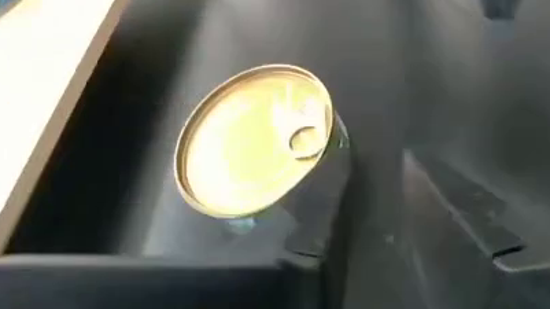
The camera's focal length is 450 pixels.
Q: By how much should the gripper move forward to bring its tips level with the tin at 255,139? Measure in inches.
A: 3.9
Q: To get my fingers lined up with the tin at 255,139, which way and how far do I move sideways? Measure in inches. Count right as positive.
A: -2.0
